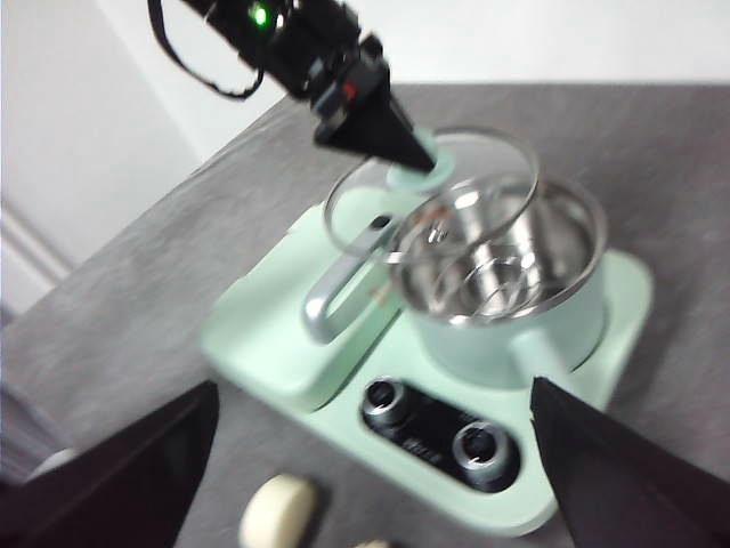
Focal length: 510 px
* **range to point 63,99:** 1.34 m
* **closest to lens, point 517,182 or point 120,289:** point 517,182
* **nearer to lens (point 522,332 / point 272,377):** point 522,332
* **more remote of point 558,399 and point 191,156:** point 191,156
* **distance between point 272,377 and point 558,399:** 0.35 m
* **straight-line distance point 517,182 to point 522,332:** 0.12 m
